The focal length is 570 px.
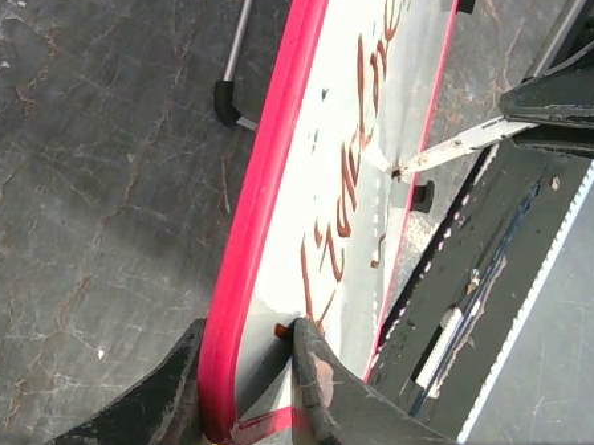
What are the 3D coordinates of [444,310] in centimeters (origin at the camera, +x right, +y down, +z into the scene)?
(11.4, 6.9, 45.0)

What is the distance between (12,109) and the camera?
10.74 inches

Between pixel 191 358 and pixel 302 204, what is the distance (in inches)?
1.67

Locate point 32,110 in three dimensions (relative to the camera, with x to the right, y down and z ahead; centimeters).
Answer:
(-13.1, -5.5, 27.8)

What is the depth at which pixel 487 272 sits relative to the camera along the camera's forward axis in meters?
0.477

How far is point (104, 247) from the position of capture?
29.8 cm

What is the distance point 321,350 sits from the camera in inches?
4.74

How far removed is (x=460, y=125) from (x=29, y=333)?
1.132 ft

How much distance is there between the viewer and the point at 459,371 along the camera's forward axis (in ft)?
1.495

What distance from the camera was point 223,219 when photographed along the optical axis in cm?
33.9

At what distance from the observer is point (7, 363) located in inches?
10.57

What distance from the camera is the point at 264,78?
0.356 metres

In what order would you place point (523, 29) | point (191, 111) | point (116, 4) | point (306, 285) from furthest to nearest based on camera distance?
1. point (523, 29)
2. point (191, 111)
3. point (116, 4)
4. point (306, 285)

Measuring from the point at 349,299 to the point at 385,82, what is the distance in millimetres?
84

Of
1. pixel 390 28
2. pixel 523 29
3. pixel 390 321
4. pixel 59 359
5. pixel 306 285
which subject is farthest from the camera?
pixel 523 29

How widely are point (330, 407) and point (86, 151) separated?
0.797ft

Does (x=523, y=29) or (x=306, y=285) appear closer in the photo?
(x=306, y=285)

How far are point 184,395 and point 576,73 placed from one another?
21.4 centimetres

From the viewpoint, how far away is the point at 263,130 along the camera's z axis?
0.367 ft

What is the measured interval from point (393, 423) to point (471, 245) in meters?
0.404

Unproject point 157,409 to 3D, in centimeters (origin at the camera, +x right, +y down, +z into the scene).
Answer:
(-2.2, 2.9, 8.5)

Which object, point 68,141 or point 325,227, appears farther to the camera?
point 68,141

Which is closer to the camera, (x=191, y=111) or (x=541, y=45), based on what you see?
(x=191, y=111)
